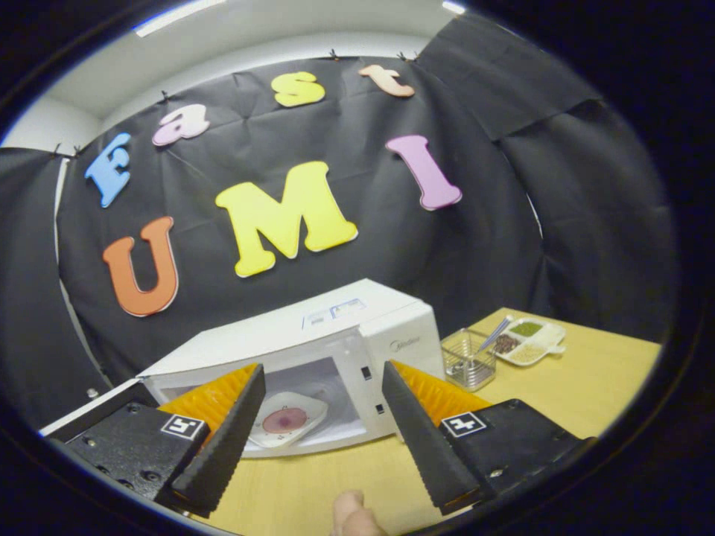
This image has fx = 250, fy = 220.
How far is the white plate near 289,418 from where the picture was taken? That's 13.4 in.
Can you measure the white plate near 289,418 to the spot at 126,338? I'd say 24.8 in.
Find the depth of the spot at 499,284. Its depth is about 29.7 in.
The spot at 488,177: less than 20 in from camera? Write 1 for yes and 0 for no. 0
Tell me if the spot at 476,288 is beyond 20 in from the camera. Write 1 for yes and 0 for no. 1
